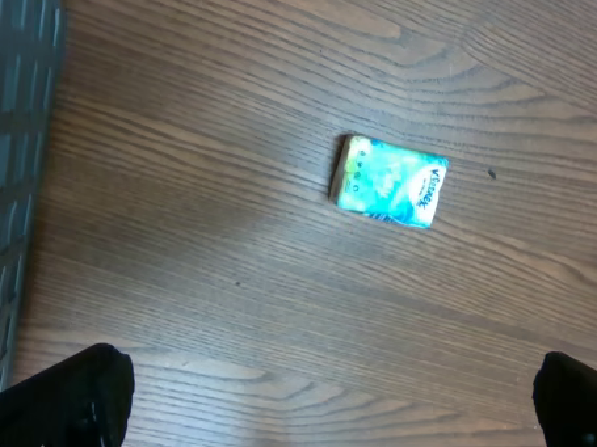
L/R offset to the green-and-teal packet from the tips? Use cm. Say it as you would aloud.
right: four centimetres

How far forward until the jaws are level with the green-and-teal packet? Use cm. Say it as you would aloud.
twenty-one centimetres

